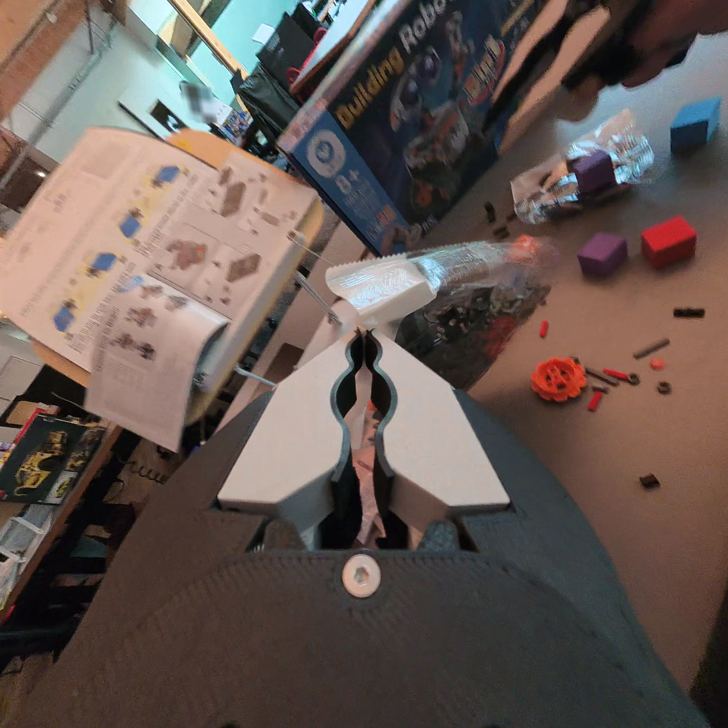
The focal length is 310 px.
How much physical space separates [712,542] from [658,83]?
18.11 inches

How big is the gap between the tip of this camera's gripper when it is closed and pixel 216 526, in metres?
0.107

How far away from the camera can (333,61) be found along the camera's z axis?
6.571 feet

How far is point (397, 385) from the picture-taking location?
9.7 centimetres

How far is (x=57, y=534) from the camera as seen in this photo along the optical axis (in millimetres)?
1382

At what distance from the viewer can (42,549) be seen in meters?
1.367

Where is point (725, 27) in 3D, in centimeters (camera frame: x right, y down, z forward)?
(26.9, -25.0, 22.7)

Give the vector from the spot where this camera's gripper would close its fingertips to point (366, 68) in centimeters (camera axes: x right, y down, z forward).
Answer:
(0.2, -29.7, 17.2)

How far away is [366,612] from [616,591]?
0.042 metres

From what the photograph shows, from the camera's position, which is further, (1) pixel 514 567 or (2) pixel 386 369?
(2) pixel 386 369

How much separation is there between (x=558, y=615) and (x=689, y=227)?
0.327 meters

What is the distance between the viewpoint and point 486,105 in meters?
0.395

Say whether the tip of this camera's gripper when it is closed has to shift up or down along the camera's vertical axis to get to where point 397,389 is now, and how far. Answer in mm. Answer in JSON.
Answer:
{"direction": "down", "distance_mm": 23}

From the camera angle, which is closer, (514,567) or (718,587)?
(514,567)

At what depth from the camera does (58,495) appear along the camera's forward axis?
1.444 m

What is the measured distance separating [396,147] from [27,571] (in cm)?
216.9

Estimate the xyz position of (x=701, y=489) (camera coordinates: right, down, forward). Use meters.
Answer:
(0.209, 0.078, 0.189)

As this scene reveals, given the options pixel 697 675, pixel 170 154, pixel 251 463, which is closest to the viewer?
pixel 251 463

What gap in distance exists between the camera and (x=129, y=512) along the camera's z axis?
2.023 m

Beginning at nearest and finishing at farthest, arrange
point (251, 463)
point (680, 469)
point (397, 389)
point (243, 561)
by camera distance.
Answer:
point (243, 561)
point (251, 463)
point (397, 389)
point (680, 469)

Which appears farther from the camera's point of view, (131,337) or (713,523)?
(131,337)

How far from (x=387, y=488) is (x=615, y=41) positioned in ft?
1.123

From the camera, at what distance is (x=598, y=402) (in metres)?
0.243

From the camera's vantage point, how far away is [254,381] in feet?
2.104

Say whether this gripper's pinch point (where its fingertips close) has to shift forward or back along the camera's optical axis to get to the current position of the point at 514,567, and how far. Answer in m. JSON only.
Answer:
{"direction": "back", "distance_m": 0.098}

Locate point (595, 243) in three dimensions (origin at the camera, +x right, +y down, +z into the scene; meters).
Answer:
(0.211, -0.109, 0.278)

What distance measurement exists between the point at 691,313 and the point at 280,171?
0.429 meters
